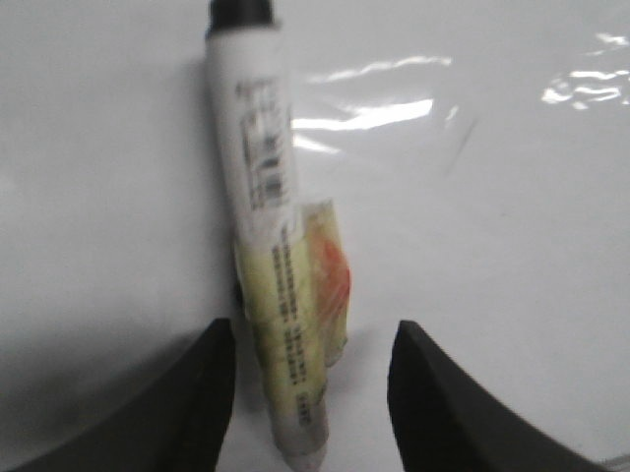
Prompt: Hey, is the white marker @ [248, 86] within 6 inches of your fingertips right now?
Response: Yes.

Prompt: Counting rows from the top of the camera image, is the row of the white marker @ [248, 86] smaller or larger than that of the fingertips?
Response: Smaller.

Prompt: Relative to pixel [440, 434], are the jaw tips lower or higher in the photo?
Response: Higher.

